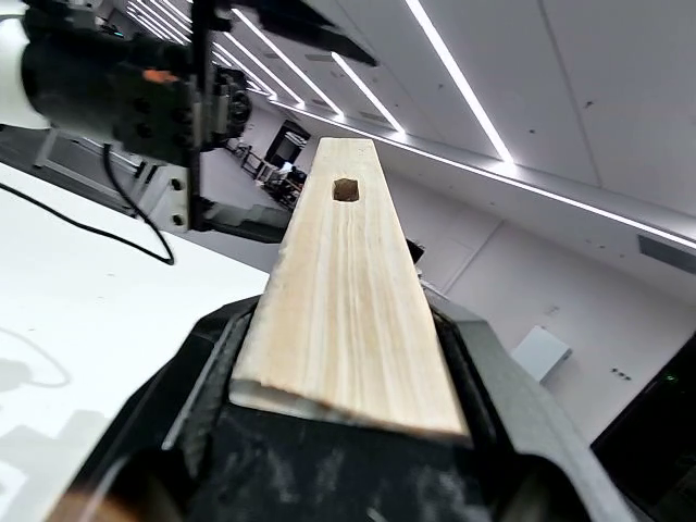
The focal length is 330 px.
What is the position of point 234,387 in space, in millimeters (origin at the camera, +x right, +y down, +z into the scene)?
(-21, 20, 61)

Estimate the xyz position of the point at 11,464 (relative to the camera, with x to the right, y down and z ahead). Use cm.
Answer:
(-21.8, 12.0, 20.8)

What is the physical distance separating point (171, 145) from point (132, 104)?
21 millimetres

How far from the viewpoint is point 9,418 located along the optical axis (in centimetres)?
22.9

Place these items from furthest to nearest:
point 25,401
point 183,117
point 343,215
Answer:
point 25,401 > point 183,117 > point 343,215

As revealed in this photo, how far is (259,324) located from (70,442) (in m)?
0.276

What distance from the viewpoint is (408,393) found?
0.203 feet

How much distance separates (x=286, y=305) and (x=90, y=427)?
286 millimetres

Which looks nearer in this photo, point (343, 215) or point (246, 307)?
point (246, 307)

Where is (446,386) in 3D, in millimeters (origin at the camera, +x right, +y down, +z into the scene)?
(19, 20, 63)

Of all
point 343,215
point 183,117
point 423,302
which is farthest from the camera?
point 183,117

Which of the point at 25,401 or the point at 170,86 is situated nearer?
the point at 170,86

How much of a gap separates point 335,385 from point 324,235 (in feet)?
0.163

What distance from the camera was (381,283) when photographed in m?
0.083

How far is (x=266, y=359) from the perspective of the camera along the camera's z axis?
6.5 cm

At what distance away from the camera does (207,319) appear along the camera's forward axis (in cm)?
7.3

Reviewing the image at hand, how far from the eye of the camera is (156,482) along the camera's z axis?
0.053m

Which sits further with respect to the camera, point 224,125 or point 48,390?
point 48,390

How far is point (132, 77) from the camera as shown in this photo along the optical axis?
13.7 centimetres

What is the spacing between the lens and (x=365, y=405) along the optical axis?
0.197 feet

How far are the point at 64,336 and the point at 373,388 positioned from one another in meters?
0.385

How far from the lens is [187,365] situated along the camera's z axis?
62mm

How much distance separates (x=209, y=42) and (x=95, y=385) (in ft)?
0.985
